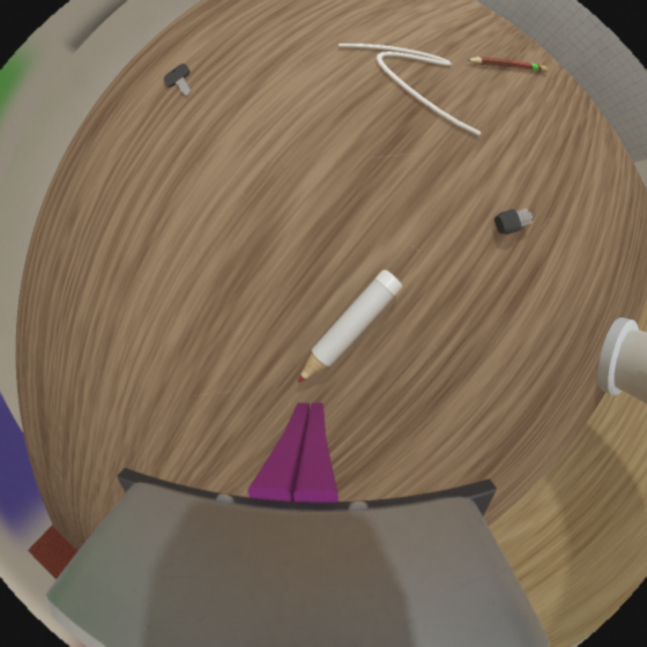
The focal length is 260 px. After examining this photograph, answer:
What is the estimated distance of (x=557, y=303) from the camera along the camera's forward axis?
15.3 centimetres

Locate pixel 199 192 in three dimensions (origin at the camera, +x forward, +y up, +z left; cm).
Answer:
(15.3, 9.5, 9.0)

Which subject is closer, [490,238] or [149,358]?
[490,238]

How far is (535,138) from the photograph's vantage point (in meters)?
0.13

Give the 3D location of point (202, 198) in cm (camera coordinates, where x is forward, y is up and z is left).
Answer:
(15.4, 9.0, 8.6)

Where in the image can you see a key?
(178,79)

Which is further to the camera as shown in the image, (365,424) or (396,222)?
(365,424)

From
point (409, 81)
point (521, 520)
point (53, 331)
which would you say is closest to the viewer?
point (409, 81)

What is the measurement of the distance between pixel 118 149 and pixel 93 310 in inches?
6.18

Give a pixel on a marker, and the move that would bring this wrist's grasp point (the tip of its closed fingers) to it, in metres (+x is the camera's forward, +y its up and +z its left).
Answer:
(351, 324), offset (0.015, 0.044, -0.024)

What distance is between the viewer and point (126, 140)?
0.14 m

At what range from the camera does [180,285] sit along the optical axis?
16.6cm

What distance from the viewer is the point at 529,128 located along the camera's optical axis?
126 mm

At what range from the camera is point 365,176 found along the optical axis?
14.7 cm

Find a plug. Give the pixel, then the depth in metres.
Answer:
(512, 221), 0.134 metres

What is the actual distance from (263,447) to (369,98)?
0.926 feet

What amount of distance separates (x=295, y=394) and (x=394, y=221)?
136 millimetres

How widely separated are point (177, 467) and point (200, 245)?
0.21m

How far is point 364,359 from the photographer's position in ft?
0.55

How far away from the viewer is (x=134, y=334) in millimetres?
175
